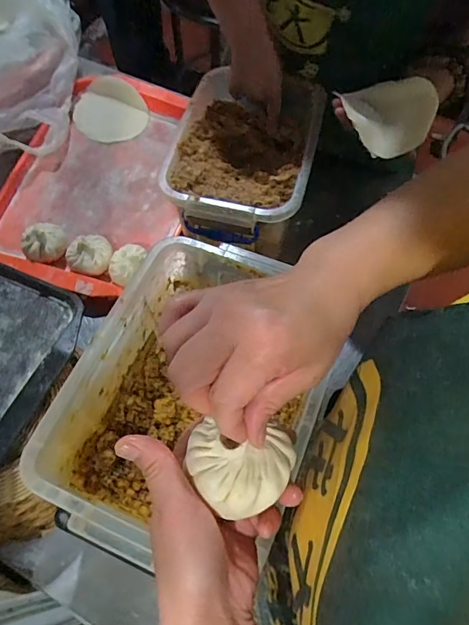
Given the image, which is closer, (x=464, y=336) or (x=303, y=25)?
(x=464, y=336)

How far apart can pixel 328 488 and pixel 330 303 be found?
0.107 meters

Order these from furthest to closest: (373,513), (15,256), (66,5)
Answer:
(66,5), (15,256), (373,513)

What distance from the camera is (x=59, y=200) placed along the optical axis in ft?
2.310

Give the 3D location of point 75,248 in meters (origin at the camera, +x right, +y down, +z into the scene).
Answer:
(-0.225, -0.090, 0.629)

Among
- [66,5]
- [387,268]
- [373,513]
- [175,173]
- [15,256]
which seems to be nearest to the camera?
[373,513]

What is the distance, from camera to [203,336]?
0.247 meters

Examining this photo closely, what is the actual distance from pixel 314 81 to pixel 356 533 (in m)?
0.625

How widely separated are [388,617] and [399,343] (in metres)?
0.131

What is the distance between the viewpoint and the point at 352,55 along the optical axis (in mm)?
613

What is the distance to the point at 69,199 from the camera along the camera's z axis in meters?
0.707

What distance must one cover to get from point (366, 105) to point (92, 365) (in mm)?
449

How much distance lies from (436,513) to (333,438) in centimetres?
8.9

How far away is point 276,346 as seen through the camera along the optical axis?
23.7cm

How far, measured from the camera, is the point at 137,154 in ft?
2.448

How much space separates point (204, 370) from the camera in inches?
9.71

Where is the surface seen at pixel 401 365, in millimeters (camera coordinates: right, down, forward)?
(89, 28, 236)

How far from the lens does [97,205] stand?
70.5 centimetres

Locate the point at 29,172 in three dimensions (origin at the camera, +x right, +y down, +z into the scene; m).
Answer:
(-0.336, -0.231, 0.730)

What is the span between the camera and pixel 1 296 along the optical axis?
0.513 meters

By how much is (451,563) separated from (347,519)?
0.054 metres

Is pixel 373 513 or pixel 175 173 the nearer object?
pixel 373 513

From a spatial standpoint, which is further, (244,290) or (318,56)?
(318,56)
